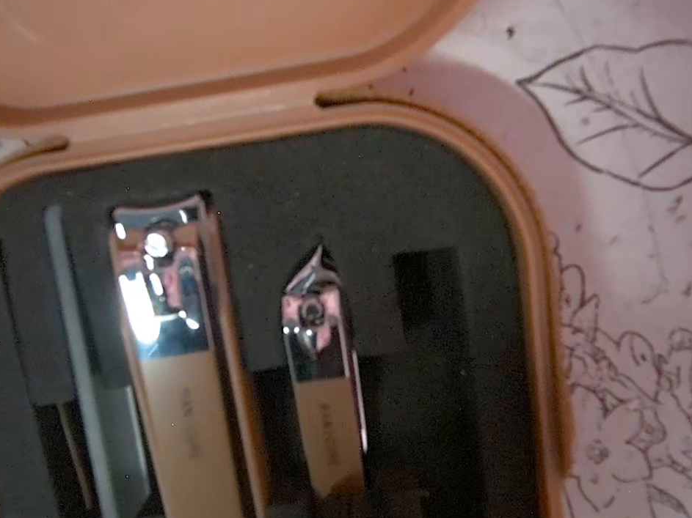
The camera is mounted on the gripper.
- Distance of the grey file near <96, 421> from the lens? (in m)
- I'd say 0.087 metres.
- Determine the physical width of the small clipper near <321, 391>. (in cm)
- 1.1 centimetres or so.
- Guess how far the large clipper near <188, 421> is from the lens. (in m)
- The camera is 0.085 metres from the large clipper near <188, 421>.
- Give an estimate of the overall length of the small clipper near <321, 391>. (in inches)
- 1.5 inches.
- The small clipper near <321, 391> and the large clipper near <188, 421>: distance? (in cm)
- They're about 2.3 centimetres apart.
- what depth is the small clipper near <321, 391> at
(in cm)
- Roughly 8.7 centimetres from the viewpoint.
